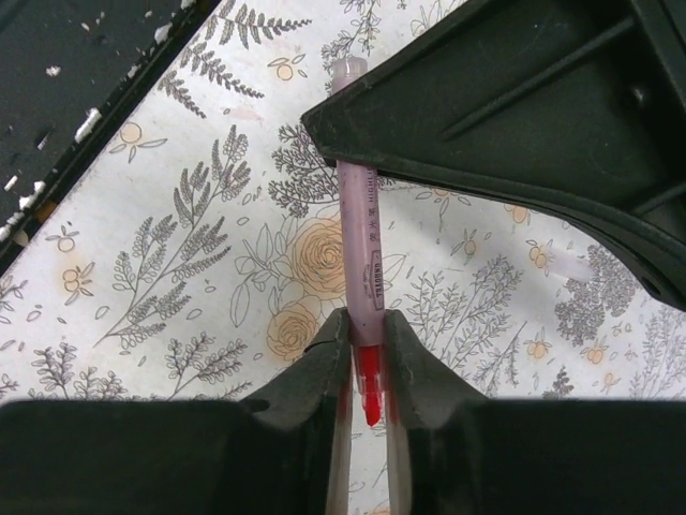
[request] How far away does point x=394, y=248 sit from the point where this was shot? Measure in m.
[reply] It's roughly 0.25 meters from the lens.
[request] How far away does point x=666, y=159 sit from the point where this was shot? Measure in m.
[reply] It's roughly 0.11 meters from the lens.
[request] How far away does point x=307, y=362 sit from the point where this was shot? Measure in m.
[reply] It's roughly 0.10 meters from the lens.
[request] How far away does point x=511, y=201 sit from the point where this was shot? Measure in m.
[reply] It's roughly 0.12 meters from the lens.
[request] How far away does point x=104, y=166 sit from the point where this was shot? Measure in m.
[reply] It's roughly 0.19 meters from the lens.
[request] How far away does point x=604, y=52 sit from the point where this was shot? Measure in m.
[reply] It's roughly 0.11 meters from the lens.
